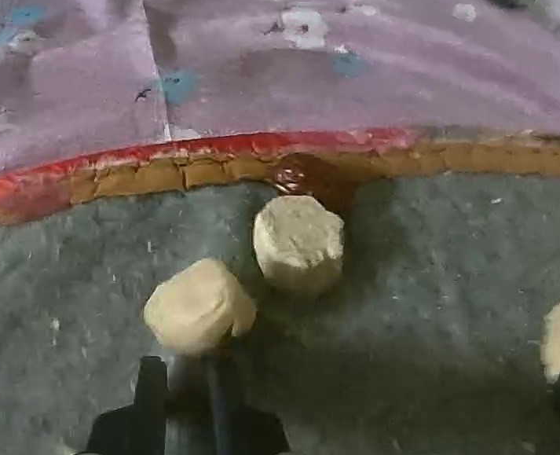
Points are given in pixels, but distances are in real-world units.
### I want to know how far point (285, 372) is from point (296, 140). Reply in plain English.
I'd say 87 millimetres.

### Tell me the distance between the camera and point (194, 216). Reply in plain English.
Maybe 157 millimetres.

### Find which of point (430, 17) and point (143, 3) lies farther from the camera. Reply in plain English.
The more distant is point (430, 17).

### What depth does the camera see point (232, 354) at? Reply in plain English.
132 millimetres or so.

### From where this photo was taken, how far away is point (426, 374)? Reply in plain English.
Around 141 millimetres.

